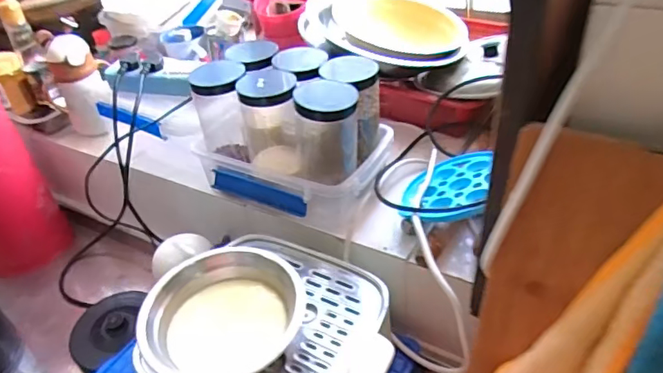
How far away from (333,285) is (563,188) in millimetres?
285

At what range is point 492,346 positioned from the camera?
1.549 feet

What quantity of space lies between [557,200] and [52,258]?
86.3 cm

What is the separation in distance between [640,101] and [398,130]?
0.49 meters

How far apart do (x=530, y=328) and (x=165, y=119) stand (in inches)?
21.63

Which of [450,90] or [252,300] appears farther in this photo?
[450,90]

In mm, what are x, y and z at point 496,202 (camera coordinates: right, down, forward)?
(138, 14, 428)

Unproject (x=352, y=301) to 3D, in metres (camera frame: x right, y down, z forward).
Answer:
(0.023, 0.127, 0.565)

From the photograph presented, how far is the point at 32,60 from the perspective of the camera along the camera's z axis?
3.002ft

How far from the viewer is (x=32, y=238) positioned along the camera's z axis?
34.48 inches

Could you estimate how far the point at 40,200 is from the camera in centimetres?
86.3

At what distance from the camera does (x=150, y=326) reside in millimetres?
499

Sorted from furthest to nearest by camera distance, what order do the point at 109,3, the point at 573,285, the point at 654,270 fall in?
the point at 109,3, the point at 573,285, the point at 654,270

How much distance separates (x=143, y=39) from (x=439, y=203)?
674 mm

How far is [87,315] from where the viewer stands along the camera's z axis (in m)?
0.77

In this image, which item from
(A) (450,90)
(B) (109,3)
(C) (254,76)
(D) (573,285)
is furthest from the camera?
(B) (109,3)

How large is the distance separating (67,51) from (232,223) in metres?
0.37

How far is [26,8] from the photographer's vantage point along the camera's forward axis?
3.117 ft

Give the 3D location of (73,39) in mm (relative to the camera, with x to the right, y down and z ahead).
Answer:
(-400, -228, 794)

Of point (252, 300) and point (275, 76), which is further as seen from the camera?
point (275, 76)

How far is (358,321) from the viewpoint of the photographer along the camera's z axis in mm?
545

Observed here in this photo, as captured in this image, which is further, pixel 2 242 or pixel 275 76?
pixel 2 242

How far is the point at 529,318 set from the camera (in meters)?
0.44
